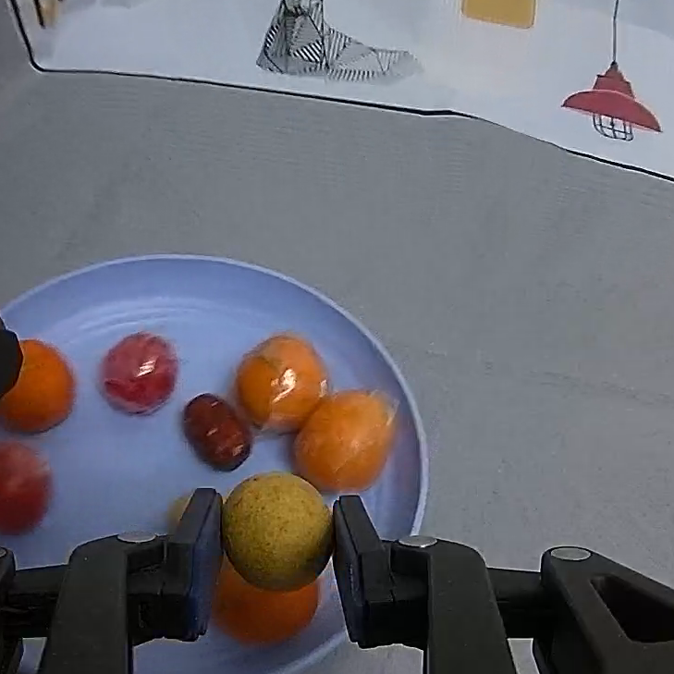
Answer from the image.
### Turning the image 90 degrees clockwise, in which half would the light blue plate at (120,300) land, bottom or top?
Top.

### Would turning the camera right reduce the error in centring the light blue plate at (120,300)?
No.

